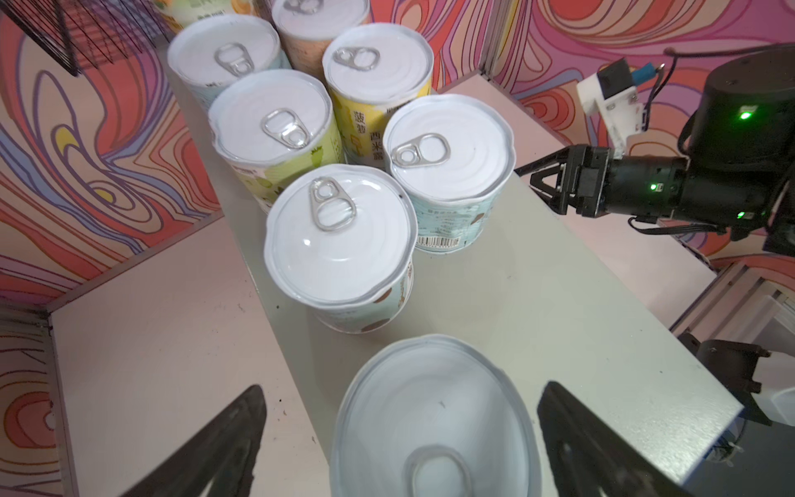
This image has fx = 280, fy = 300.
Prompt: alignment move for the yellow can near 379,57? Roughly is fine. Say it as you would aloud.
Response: one centimetre to the left, then eleven centimetres up

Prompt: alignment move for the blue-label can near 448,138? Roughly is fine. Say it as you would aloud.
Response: three centimetres to the right, then seven centimetres up

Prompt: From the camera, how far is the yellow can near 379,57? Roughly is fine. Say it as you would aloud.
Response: nineteen centimetres

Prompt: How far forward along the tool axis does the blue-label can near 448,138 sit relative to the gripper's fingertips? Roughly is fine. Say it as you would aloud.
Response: eleven centimetres

